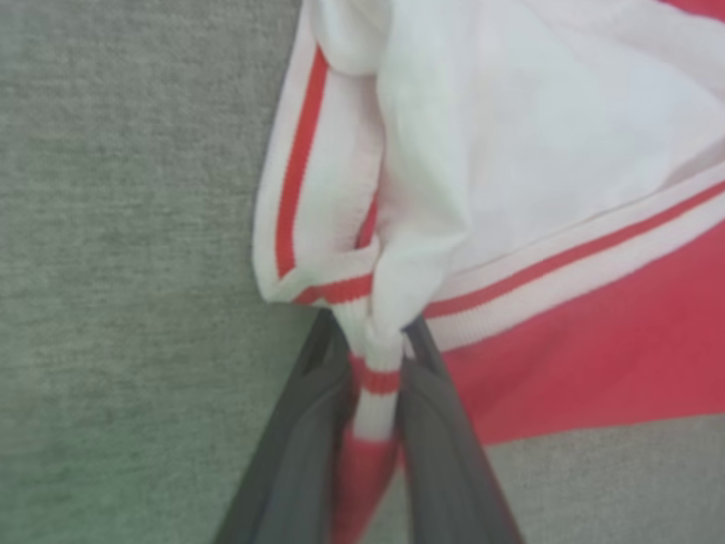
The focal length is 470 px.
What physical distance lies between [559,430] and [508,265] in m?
0.056

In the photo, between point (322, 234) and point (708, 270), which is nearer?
point (322, 234)

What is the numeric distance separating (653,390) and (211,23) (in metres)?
0.155

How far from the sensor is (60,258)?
0.089 meters

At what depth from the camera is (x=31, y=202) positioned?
0.088m

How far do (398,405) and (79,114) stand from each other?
80 mm

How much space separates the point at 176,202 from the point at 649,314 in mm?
131

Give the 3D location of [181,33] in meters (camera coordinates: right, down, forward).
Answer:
(-0.037, -0.048, 0.095)

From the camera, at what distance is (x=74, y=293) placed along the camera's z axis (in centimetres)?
9.0

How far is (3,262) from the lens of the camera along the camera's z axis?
8.7 centimetres

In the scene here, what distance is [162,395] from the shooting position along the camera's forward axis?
3.76 inches

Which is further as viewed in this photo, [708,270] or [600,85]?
[708,270]

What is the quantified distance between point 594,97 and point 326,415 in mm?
90

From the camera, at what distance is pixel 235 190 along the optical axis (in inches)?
3.87

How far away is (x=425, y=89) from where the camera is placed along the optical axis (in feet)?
0.265

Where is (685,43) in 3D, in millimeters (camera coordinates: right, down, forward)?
(83, -59, 115)

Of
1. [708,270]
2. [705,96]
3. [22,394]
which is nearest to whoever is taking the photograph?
[22,394]

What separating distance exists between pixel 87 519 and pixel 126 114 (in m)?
0.079

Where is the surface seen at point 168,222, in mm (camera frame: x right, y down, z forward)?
(-39, -10, 95)

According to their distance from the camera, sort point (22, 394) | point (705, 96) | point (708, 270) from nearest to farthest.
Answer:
1. point (22, 394)
2. point (705, 96)
3. point (708, 270)

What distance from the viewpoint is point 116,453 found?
0.307ft

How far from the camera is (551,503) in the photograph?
133 millimetres

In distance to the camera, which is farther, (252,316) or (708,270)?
(708,270)
